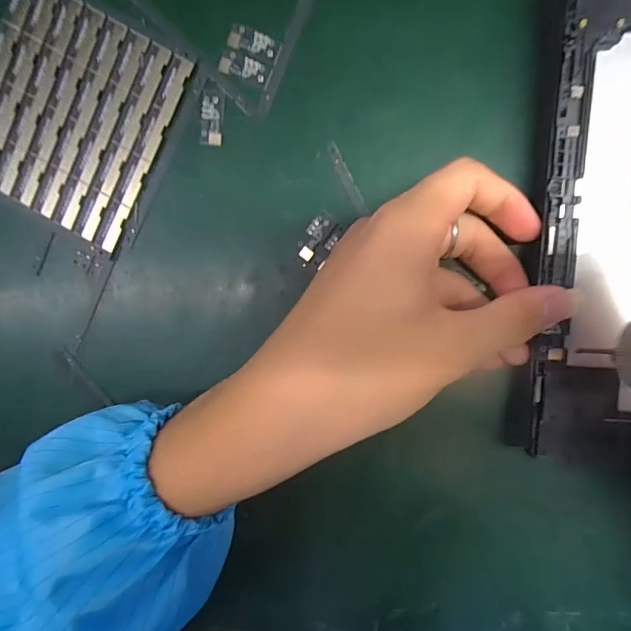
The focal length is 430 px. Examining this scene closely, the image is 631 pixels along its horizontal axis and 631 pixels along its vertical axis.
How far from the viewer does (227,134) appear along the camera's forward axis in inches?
9.03

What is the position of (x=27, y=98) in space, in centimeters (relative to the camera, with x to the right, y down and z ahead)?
(-14.4, -10.8, 24.3)

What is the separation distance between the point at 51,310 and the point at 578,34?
285 mm

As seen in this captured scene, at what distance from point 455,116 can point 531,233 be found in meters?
0.070

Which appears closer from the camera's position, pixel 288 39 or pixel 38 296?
pixel 288 39

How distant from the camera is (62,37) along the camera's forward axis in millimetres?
238

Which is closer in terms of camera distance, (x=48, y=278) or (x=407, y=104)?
(x=407, y=104)

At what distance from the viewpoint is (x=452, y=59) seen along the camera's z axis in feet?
0.685

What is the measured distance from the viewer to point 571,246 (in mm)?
180

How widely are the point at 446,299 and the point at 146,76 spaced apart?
0.600ft

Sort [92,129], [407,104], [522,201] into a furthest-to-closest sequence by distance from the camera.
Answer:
1. [92,129]
2. [407,104]
3. [522,201]

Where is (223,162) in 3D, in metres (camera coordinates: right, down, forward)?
(-0.045, -0.076, 0.231)

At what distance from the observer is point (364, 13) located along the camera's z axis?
21.4 centimetres

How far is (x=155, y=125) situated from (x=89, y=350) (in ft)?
0.404

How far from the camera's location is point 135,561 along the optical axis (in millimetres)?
156

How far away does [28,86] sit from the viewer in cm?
24.2

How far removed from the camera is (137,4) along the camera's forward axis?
23.1 cm

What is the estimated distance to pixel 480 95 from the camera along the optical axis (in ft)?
0.680

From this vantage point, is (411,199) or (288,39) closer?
(411,199)

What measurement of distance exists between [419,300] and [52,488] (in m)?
0.145

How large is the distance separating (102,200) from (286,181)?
0.096 m

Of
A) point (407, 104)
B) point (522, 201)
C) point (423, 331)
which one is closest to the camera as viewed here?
point (423, 331)

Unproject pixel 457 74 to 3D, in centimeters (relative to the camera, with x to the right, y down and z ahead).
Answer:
(6.9, -11.4, 20.9)
